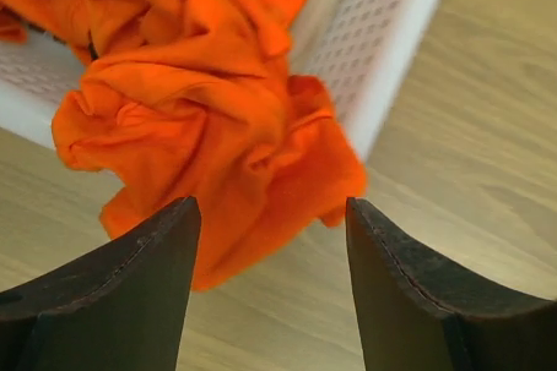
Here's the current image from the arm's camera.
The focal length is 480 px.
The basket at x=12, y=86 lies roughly 5.3 in from the fingertips.
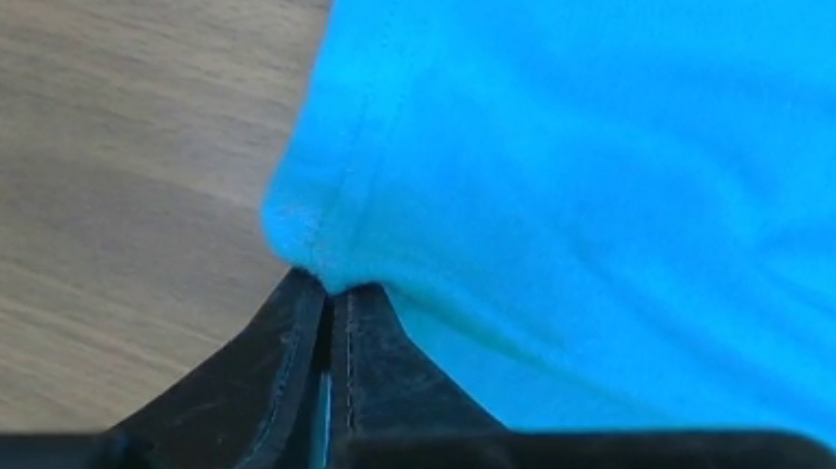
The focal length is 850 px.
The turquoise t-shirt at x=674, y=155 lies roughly 2.5 in from the fingertips.
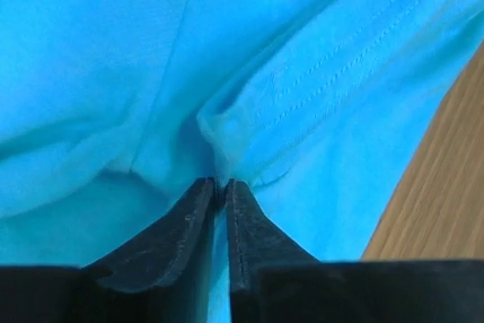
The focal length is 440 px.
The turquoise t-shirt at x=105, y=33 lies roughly 2.5 in from the fingertips.
